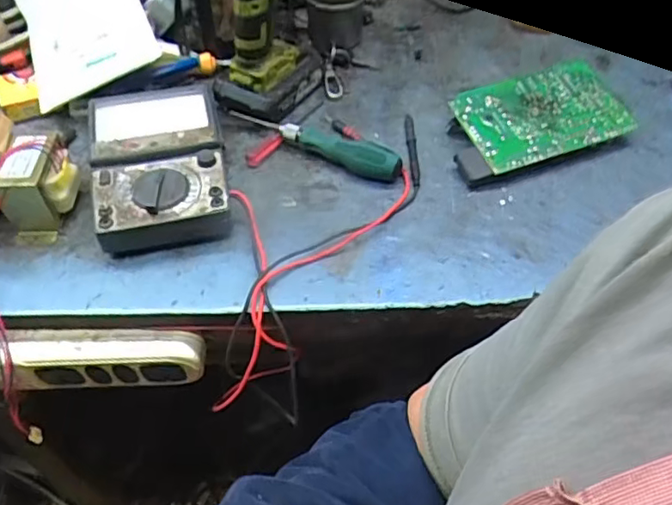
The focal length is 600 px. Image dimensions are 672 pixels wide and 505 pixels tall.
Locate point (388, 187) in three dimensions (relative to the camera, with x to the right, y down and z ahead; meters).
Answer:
(0.048, -0.059, 0.546)

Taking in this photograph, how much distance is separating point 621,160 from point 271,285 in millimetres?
367

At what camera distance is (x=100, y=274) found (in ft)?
1.58

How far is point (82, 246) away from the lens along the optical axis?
1.631 ft

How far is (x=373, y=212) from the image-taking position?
53.4 centimetres

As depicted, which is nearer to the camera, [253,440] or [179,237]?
[179,237]

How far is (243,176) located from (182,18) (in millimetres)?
251

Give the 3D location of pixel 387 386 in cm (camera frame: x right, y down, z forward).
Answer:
(10.5, 27.4, 122.4)

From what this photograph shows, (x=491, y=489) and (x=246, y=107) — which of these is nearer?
(x=491, y=489)

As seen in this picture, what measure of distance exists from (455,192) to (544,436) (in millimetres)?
327

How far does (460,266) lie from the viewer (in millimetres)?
494

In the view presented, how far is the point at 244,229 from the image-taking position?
0.51 m

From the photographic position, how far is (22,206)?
489 millimetres

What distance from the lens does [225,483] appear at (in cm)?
109.6

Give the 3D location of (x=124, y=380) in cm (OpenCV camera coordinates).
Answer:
(-17.8, 10.8, 50.4)

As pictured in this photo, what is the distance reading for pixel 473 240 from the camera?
51.1 cm

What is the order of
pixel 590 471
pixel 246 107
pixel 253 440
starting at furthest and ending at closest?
pixel 253 440 > pixel 246 107 > pixel 590 471

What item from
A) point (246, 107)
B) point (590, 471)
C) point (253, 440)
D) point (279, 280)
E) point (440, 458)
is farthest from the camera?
point (253, 440)

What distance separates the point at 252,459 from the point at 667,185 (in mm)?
841

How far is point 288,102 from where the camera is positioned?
24.58 inches

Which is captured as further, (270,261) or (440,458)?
(270,261)

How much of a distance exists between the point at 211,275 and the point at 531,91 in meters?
0.37

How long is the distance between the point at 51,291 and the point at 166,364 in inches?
4.17
